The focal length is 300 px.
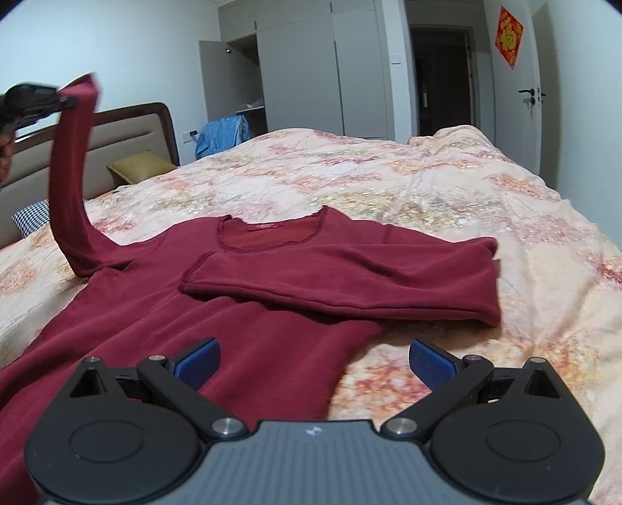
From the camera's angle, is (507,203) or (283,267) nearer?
(283,267)

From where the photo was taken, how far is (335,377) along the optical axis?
182 mm

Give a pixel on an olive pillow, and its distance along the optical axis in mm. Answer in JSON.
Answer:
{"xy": [141, 164], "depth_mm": 1689}

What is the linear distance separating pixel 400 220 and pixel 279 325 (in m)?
0.27

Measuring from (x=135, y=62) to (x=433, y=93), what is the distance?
3658mm

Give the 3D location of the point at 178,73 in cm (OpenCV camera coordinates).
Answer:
(-125.9, -172.9, 225.9)

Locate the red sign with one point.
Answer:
[509, 36]

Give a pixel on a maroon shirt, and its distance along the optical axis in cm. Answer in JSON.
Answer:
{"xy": [240, 311], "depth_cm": 24.4}

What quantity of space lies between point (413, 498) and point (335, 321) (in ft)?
0.65

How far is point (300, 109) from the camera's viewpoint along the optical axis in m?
2.75

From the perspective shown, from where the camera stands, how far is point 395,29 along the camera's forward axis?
2095mm

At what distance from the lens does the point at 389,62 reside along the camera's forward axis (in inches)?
89.52

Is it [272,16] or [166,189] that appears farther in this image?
[272,16]

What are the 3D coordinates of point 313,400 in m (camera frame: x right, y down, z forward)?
(0.002, 0.089, 0.164)

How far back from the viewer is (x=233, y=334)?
220 mm

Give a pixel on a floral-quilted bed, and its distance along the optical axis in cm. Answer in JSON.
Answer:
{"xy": [431, 183], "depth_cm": 56.0}

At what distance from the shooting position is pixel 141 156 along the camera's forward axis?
5.712 ft

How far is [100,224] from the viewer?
2.192 ft

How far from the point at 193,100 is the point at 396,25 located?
2.08 metres

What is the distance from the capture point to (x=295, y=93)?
2.69 m

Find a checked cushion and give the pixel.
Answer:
(32, 221)

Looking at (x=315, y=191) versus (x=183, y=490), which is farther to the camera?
(x=315, y=191)
